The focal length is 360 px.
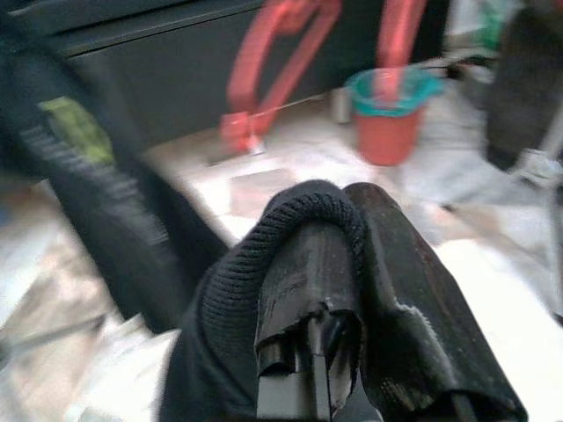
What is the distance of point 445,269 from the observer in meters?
0.067

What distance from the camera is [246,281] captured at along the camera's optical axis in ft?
0.256

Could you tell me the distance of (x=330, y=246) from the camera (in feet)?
0.211

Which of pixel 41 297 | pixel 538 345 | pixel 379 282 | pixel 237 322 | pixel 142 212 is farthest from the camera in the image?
pixel 41 297

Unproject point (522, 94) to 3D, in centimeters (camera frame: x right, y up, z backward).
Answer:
(67.0, 31.1, -98.1)

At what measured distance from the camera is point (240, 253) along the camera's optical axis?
7.7 centimetres

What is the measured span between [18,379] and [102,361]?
206 millimetres

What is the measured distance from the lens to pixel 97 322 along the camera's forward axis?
956mm

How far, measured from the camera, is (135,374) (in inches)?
33.55

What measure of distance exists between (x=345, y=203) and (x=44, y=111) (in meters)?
0.349

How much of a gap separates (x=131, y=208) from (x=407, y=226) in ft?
1.004

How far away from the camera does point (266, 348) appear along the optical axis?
6.0 cm

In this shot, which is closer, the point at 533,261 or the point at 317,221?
the point at 317,221

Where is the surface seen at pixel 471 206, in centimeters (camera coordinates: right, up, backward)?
(58.5, 0.2, -109.1)

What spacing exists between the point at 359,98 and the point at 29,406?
1.202 m

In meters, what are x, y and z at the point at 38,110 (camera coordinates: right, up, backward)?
(-0.221, 0.088, -0.321)

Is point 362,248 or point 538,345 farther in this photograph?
point 538,345

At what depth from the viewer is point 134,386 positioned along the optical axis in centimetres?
83.4

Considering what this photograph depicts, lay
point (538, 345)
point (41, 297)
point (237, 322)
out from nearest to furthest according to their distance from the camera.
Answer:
point (237, 322), point (538, 345), point (41, 297)

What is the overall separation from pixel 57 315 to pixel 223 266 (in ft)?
3.693

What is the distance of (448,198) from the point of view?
1126 millimetres

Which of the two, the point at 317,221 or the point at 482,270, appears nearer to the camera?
the point at 317,221

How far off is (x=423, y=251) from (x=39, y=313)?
120.2 cm
